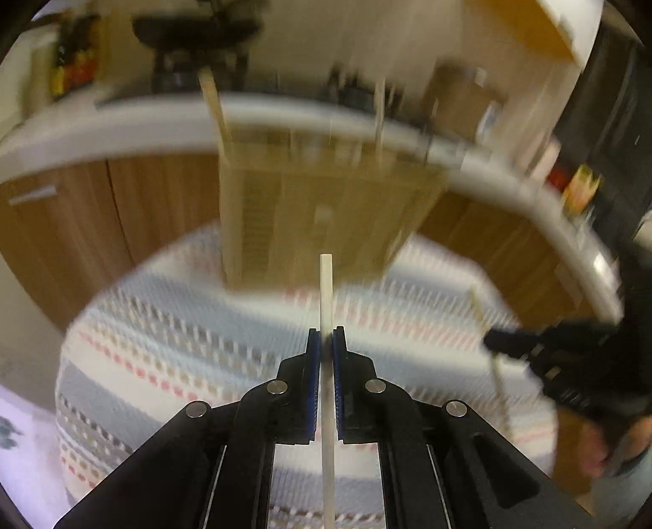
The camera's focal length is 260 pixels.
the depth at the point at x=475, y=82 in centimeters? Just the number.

52.3

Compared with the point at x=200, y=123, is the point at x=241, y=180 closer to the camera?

Yes.

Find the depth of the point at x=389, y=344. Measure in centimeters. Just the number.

23.4

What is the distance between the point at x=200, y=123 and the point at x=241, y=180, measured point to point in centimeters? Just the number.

19.2

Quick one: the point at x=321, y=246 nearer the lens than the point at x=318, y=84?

Yes.

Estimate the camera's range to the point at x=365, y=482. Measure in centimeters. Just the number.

14.4

